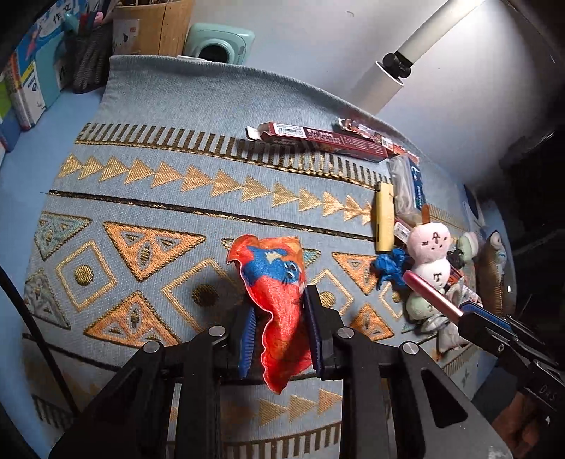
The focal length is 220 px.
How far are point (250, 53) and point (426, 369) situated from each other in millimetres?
322

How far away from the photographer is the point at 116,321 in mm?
110

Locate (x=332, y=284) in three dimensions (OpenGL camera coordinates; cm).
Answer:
(4.5, -4.3, -18.6)

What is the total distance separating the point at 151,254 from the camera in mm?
136

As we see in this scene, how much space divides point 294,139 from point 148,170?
13.1cm

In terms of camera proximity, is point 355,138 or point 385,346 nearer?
point 385,346

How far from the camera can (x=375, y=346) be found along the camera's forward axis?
0.226 ft

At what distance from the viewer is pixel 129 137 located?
0.151m

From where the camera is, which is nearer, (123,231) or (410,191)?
(123,231)

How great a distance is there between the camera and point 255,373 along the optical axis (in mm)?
137

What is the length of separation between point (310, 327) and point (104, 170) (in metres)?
0.196

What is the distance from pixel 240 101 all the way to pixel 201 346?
8.93 inches

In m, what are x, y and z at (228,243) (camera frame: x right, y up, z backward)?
(-0.040, -0.006, -0.162)

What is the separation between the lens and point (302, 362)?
9.7cm

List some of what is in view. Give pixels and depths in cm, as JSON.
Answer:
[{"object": "mat", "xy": [159, 148], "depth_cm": 16.2}]

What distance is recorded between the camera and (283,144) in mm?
188

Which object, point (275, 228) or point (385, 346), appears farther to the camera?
point (275, 228)

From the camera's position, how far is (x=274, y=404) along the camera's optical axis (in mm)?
133
